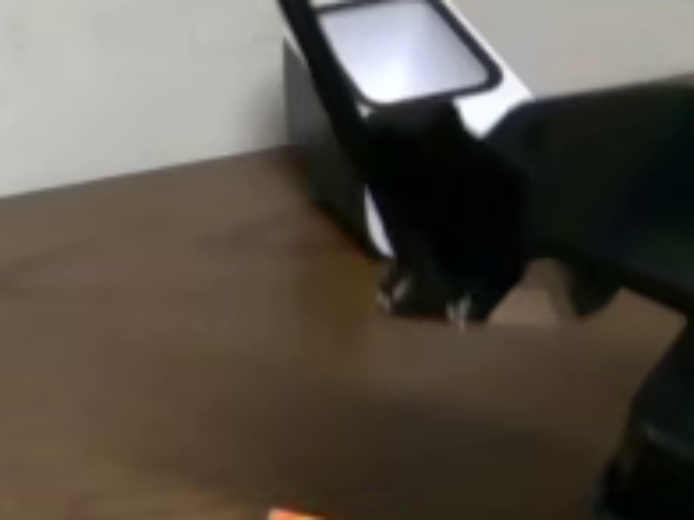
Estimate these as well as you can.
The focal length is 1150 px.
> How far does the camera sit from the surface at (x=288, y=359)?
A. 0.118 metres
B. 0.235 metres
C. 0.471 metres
C. 0.471 metres
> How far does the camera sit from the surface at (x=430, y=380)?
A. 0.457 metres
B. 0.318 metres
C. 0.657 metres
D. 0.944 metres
A. 0.457 metres
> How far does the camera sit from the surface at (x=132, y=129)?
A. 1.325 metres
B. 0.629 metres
B. 0.629 metres
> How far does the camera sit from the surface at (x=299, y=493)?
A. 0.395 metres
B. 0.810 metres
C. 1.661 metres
A. 0.395 metres
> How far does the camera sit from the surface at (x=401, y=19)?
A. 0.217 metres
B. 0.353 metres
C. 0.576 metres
C. 0.576 metres
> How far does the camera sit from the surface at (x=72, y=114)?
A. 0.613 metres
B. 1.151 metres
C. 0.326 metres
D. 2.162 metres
A. 0.613 metres
